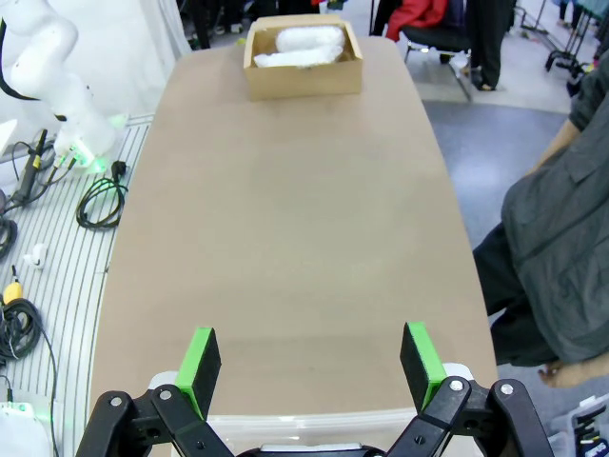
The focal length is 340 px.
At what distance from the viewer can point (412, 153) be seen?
0.614 metres

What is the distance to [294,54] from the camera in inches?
26.05

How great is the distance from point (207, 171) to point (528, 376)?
4.946 feet

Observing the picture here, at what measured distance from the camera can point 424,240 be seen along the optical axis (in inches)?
20.55

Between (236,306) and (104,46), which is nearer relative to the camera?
(236,306)

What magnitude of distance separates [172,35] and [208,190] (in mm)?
1800

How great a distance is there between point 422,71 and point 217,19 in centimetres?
166.6

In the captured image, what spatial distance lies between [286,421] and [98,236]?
0.648 meters

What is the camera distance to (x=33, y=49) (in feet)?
1.646

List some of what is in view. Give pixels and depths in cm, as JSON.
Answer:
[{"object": "box", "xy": [304, 78], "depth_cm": 67.0}]

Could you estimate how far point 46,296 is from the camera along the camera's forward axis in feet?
2.127

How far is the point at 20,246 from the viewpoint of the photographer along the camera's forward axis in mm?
723

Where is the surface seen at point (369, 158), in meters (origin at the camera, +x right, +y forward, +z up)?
(0.117, 0.612, 0.139)

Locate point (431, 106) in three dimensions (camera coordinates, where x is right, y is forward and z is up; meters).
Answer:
(0.798, 1.993, 0.817)

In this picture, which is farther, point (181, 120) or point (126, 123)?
point (126, 123)

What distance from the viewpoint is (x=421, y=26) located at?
69.86 inches

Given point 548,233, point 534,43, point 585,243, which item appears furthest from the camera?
point 534,43

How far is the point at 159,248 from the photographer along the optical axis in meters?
0.541
